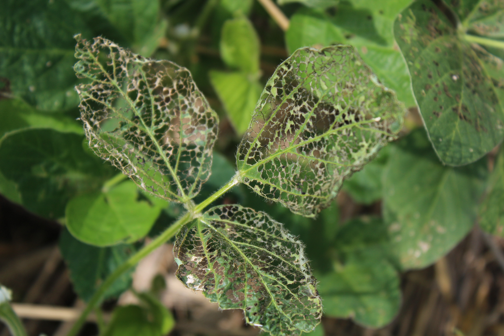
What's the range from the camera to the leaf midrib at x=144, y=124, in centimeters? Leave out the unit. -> 22.2
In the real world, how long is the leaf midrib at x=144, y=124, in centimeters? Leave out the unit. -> 7.8
